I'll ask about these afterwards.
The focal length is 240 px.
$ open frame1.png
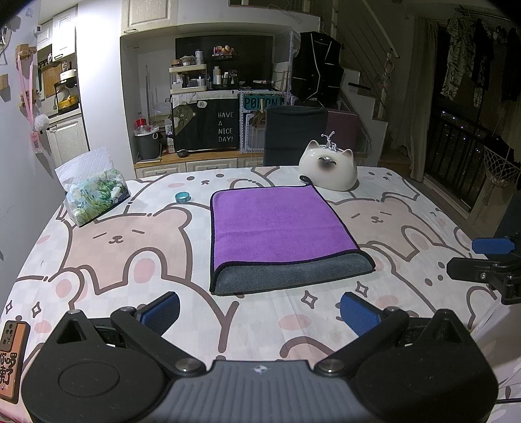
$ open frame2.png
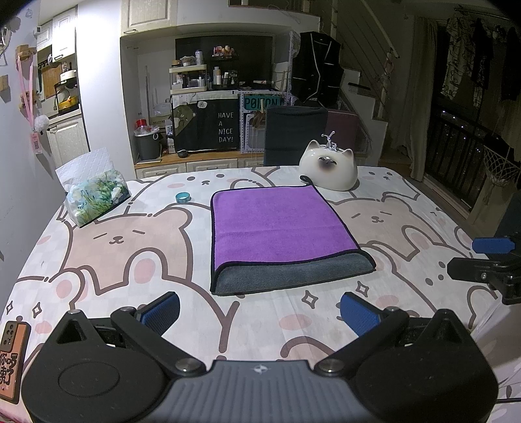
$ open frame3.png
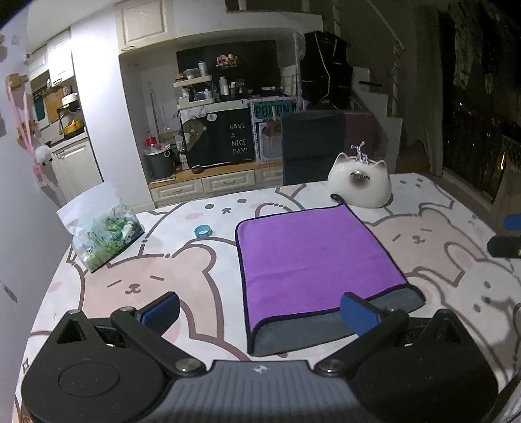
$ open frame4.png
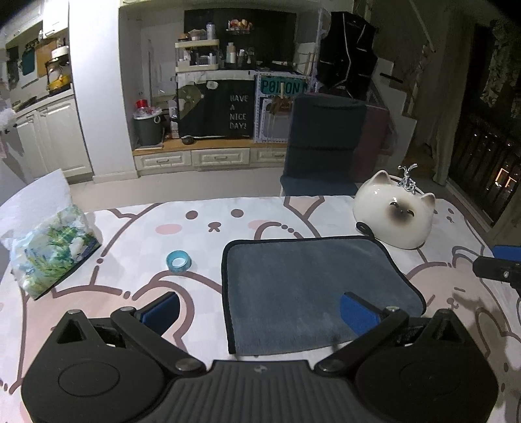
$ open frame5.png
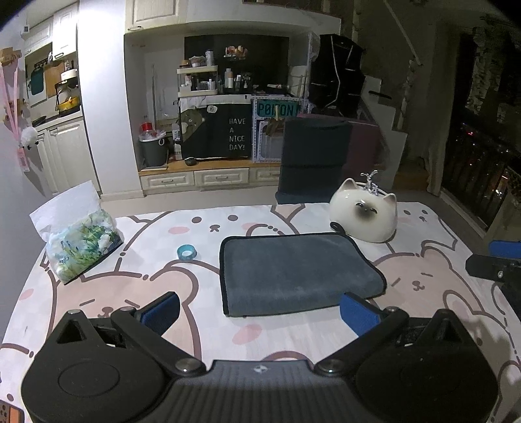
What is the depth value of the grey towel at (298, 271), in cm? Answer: 45.0
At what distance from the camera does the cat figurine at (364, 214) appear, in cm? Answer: 50.8
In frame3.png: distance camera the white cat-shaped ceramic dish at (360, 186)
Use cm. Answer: 55.6
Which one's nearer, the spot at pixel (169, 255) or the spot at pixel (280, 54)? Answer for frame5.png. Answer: spot at pixel (169, 255)
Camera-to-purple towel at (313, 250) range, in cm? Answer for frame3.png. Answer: 47.0
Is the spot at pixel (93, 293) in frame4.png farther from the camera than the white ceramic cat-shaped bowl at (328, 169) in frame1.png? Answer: No.
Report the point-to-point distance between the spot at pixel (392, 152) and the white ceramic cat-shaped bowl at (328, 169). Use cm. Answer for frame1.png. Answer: 276.5
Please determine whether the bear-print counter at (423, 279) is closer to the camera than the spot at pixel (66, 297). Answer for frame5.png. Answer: No.
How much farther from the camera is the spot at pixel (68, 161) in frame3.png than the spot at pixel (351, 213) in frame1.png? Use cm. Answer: 111.0
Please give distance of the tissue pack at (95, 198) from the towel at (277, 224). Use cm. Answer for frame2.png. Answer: 46.3
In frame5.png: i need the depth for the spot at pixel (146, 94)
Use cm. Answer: 182.4
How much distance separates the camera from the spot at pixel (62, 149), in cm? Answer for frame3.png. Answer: 160.4
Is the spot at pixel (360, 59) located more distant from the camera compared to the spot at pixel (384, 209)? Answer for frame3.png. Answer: Yes.
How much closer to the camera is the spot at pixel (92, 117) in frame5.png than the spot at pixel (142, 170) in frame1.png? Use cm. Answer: 57.0
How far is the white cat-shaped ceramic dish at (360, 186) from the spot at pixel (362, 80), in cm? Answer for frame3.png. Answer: 188.9
